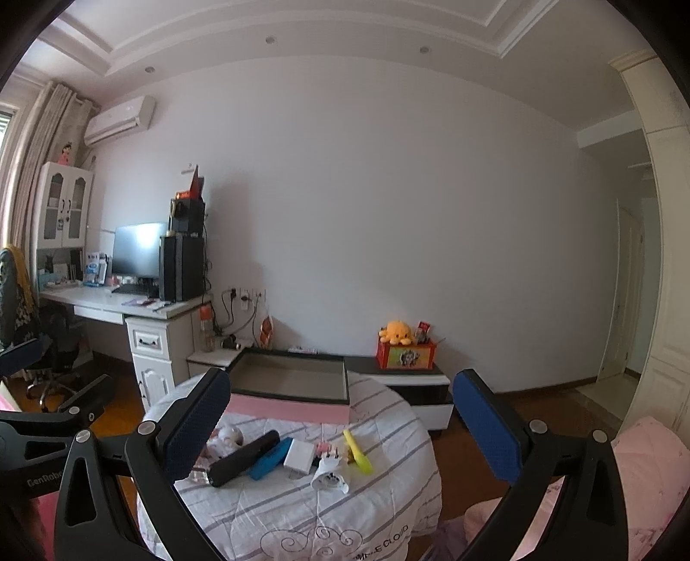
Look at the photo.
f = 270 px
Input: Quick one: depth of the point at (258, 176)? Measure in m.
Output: 1.52m.
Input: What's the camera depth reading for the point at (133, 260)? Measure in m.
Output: 1.38m or so.
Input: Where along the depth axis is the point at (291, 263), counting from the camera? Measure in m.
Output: Roughly 1.59m.
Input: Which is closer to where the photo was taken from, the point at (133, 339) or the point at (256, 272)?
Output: The point at (133, 339) is closest.
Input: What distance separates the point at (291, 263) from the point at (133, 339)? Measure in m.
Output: About 1.03m apart.
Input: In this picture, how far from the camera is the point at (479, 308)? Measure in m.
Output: It's about 1.67m away.
